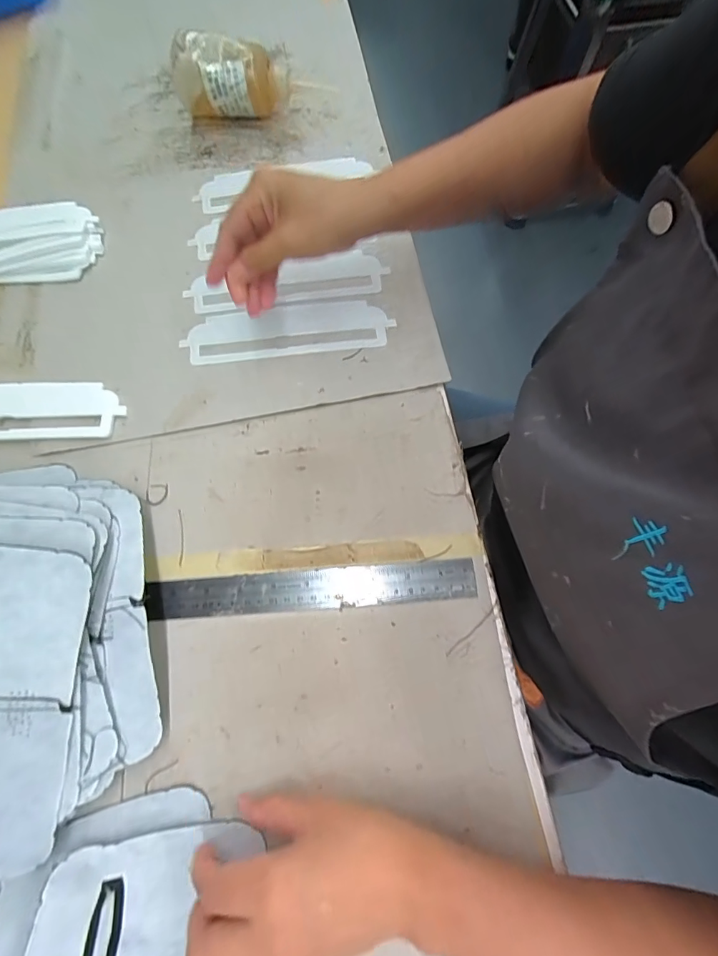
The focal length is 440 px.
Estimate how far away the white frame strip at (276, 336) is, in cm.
40.0
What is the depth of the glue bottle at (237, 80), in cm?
46.2
